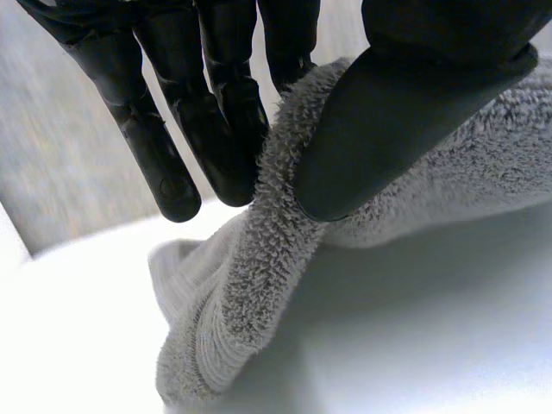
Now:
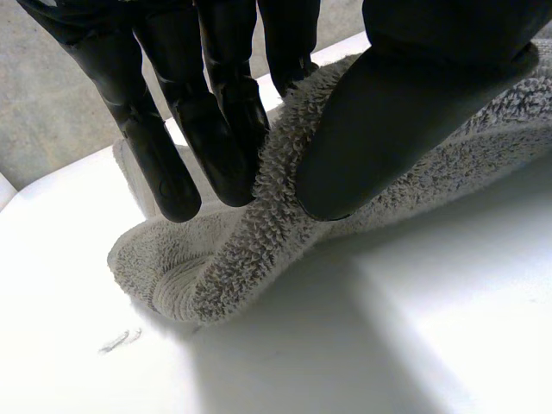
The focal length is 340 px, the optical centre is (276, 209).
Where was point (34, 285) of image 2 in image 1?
[20, 412]
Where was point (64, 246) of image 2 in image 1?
[63, 357]
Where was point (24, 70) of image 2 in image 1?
[68, 146]
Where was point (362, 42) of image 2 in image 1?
hidden
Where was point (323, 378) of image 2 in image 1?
out of view
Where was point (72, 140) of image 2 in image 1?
[97, 212]
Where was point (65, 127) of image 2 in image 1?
[93, 200]
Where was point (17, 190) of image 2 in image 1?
[31, 253]
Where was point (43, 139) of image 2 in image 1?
[69, 208]
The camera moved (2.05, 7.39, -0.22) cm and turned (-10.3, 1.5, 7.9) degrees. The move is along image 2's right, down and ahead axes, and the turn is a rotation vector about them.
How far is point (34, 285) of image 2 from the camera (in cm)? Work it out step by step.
In image 1: (20, 412)
Lens distortion: small
With the camera's turn undone = (20, 412) rotated by (10.3, -1.5, -7.9) degrees = (55, 369)
Disparity in y = 369 − 285 = 84 px
Pixels from centre = 369 − 209 = 160 px
Depth = (focal length × move down − pixels from centre × move ahead) / disparity = (340 × 7.39 − 160 × (-0.22)) / 84 = (2512.6 − (-35.2)) / 84 = 2547.8 / 84 = 30.3 cm
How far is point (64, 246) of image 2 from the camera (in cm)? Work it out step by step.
In image 1: (63, 357)
Lens distortion: small
With the camera's turn undone = (63, 357) rotated by (10.3, -1.5, -7.9) degrees = (82, 317)
Disparity in y = 317 − 246 = 71 px
Pixels from centre = 317 − 209 = 108 px
Depth = (focal length × move down − pixels from centre × move ahead) / disparity = (340 × 7.39 − 108 × (-0.22)) / 71 = (2512.6 − (-23.76)) / 71 = 2536.36 / 71 = 35.7 cm
